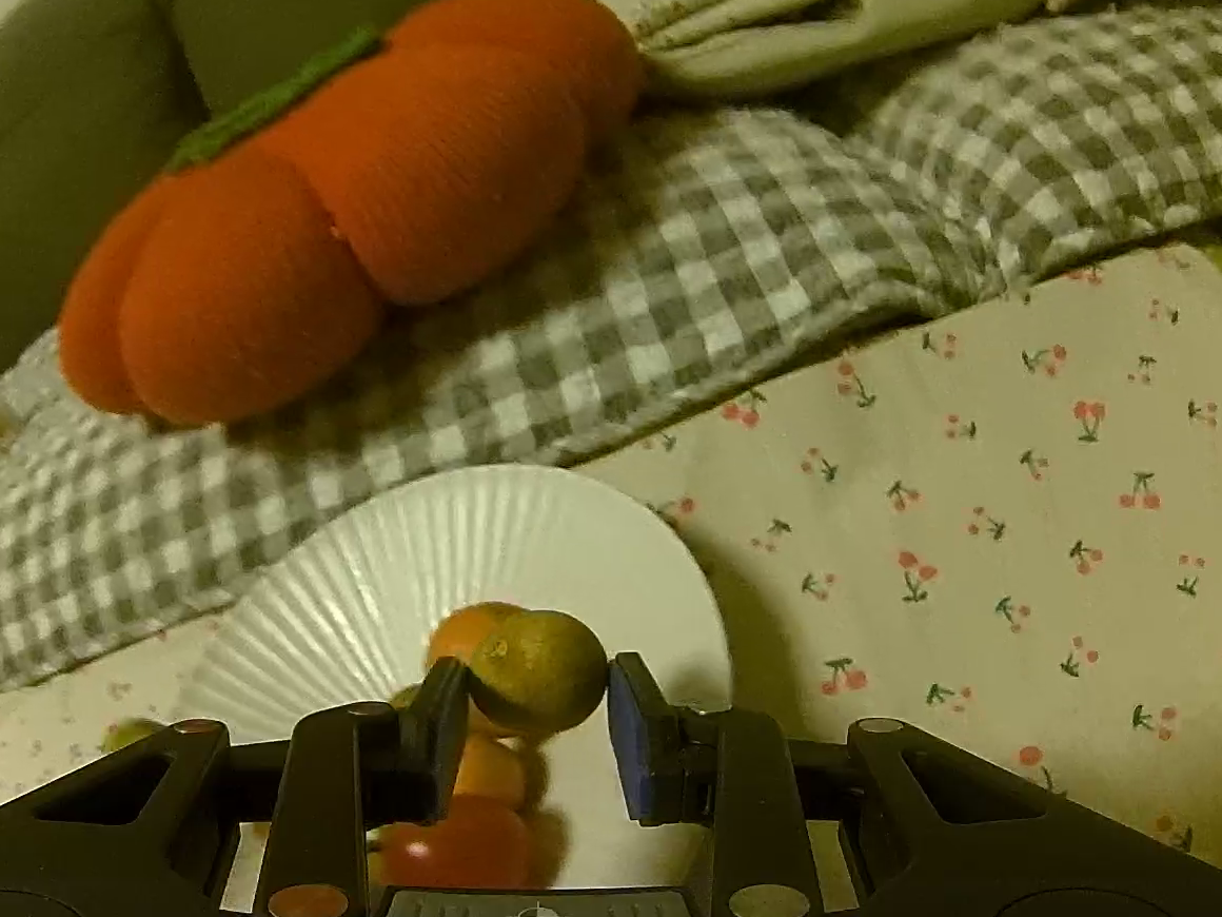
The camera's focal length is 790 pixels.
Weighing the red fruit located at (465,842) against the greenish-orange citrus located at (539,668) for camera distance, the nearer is the greenish-orange citrus.
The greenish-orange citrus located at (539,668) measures two centimetres across.
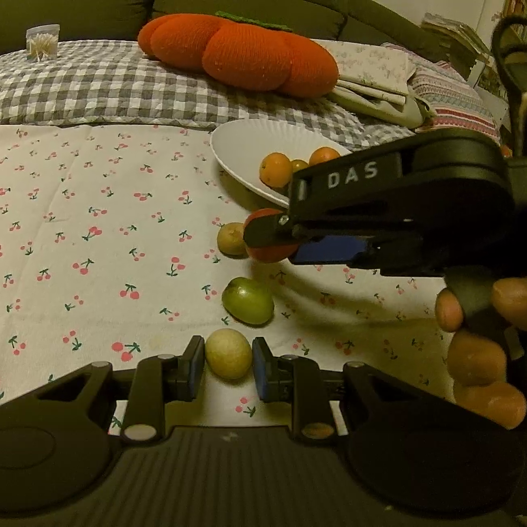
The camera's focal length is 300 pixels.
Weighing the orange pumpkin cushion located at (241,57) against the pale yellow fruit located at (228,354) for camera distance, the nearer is the pale yellow fruit.
